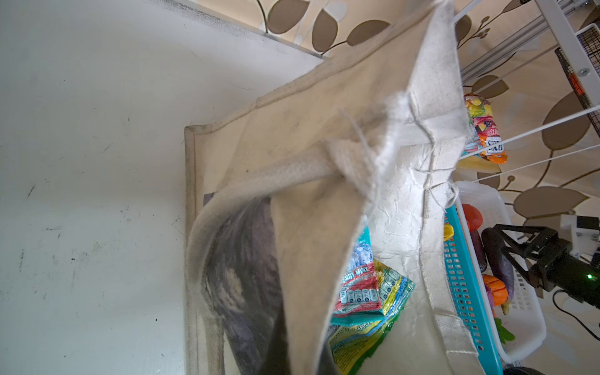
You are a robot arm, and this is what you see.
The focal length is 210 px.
The range from the camera to the point at x=115, y=137 is 28.2 centimetres.
The camera's distance to the point at x=377, y=282 comes out to 24.4 centimetres.
The point at x=69, y=20 lies at roughly 29.6 centimetres from the camera.
Taking depth into account, the point at x=69, y=20 and the point at x=377, y=282 are 53.3 centimetres apart.
The point at x=189, y=20 is at a depth of 39.1 centimetres.
